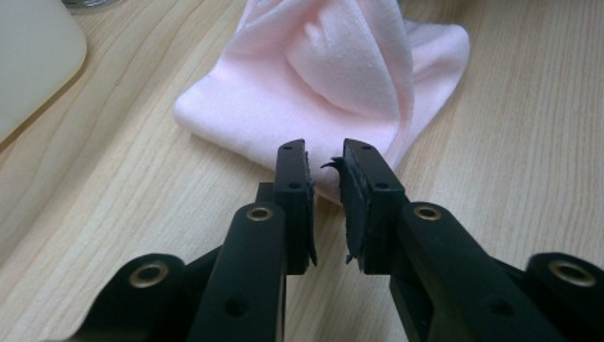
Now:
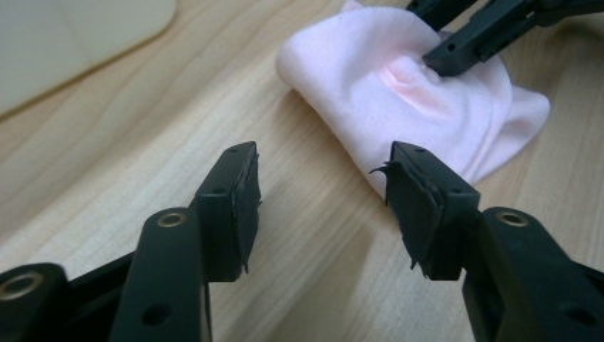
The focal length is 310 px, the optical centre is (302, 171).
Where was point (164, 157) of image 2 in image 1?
[101, 189]
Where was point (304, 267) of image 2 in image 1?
hidden
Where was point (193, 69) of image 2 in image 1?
[115, 98]
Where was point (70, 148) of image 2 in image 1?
[17, 204]
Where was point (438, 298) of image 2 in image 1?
hidden
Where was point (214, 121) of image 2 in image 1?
[141, 144]
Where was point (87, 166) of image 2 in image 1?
[35, 215]
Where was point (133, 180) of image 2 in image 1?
[77, 217]
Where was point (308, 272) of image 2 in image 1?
hidden
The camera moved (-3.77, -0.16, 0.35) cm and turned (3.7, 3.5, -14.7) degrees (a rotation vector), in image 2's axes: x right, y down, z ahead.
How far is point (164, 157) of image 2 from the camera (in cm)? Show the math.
In image 1: (101, 189)
Lens distortion: small
Without the rotation = (101, 189) rotated by (-3.7, -3.5, 14.7) degrees = (73, 154)
Disparity in x = 73 - 164 = -91 px
Pixels from centre = 73 - 302 = -229 px
Depth = (focal length · move right - pixels from centre · move ahead) / disparity = (310 · (-3.77) - (-229) · 0.35) / (-91) = (-1168.7 - (-80.15)) / (-91) = -1088.55 / (-91) = 12.0 cm
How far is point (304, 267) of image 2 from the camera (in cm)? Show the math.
In image 1: hidden, so can't triangulate
Estimated depth ≈ 10.5 cm
